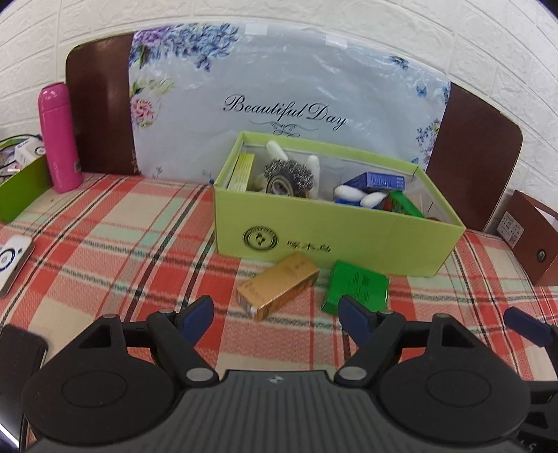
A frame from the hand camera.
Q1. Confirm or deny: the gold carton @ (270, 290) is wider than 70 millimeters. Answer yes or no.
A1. No

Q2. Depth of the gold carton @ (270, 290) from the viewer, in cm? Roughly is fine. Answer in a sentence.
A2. From the viewpoint of this photo, the gold carton @ (270, 290) is 23 centimeters away.

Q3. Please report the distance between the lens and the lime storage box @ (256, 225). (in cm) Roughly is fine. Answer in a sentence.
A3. The range from the camera to the lime storage box @ (256, 225) is 25 centimeters.

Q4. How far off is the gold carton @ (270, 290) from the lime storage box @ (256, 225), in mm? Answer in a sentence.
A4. Going straight from the lime storage box @ (256, 225) to the gold carton @ (270, 290) covers 64 millimeters.

